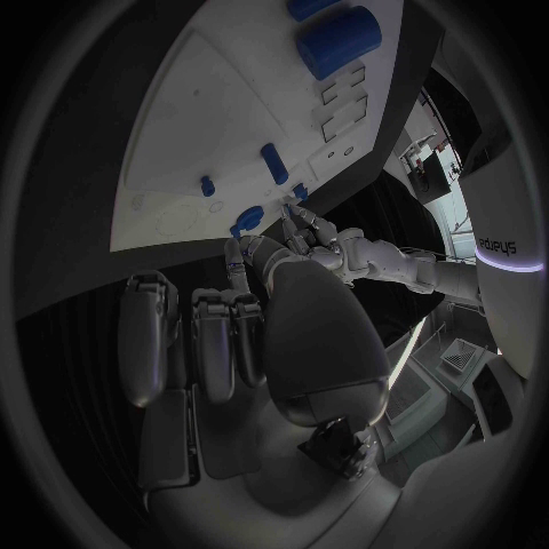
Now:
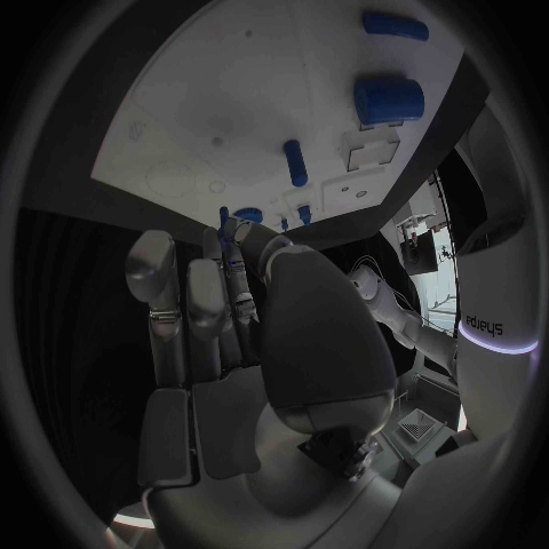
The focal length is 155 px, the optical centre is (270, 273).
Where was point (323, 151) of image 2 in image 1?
[297, 135]
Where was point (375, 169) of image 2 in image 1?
[354, 126]
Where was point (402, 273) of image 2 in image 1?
[415, 206]
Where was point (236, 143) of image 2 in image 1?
[220, 171]
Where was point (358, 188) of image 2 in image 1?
[344, 147]
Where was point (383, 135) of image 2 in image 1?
[349, 97]
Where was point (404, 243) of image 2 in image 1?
[411, 172]
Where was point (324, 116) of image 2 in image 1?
[287, 108]
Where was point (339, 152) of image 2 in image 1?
[313, 128]
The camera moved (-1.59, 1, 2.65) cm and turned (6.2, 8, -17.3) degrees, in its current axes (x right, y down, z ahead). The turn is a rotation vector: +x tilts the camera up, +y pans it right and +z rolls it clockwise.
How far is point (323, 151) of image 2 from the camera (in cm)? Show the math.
Match in image 1: (297, 135)
Lens distortion: too large to triangulate
Depth ≈ 16.3 cm
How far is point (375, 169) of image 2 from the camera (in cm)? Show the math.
Match in image 1: (354, 126)
Lens distortion: too large to triangulate
Depth ≈ 19.5 cm
